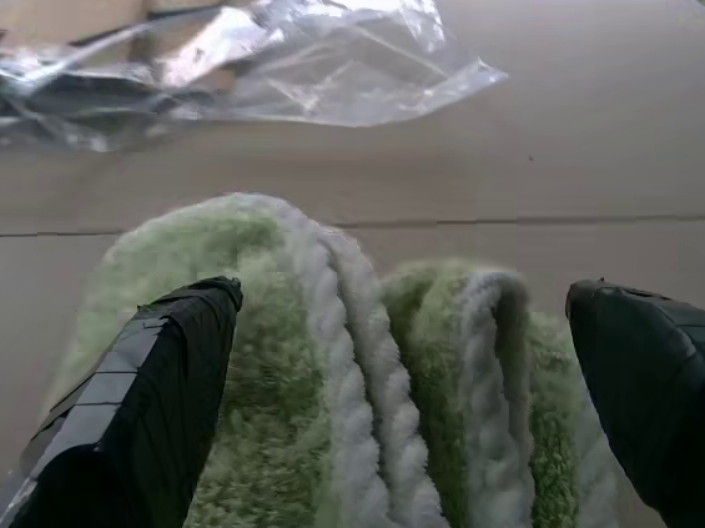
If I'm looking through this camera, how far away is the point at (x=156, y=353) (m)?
0.066
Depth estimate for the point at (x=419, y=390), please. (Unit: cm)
9.2
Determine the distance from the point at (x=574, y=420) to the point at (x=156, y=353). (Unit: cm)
8.0
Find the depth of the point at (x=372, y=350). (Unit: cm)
9.1
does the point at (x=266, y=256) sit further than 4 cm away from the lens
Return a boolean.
true
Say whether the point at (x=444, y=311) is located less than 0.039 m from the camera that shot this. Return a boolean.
false
